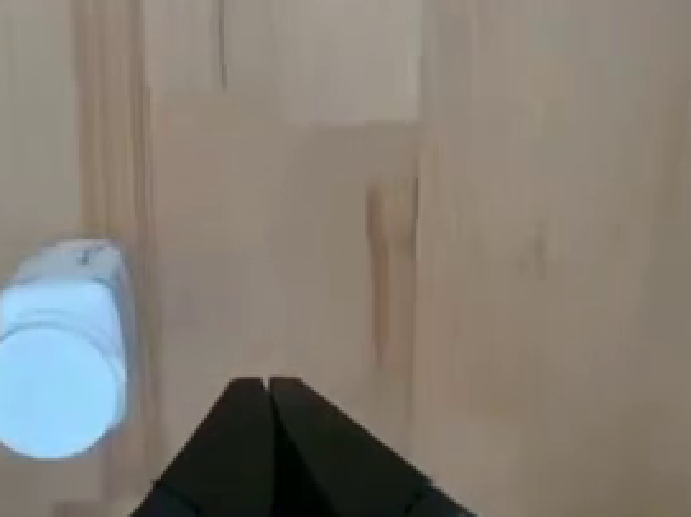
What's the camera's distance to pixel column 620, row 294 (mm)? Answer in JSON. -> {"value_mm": 325}
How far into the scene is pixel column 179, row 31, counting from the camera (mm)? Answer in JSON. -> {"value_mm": 277}
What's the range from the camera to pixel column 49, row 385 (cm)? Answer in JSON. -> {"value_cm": 21.8}
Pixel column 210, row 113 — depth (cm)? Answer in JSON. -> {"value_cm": 28.6}
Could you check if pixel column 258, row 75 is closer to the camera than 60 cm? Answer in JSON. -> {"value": true}
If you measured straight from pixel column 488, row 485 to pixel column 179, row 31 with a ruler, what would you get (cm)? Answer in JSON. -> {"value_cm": 21.0}
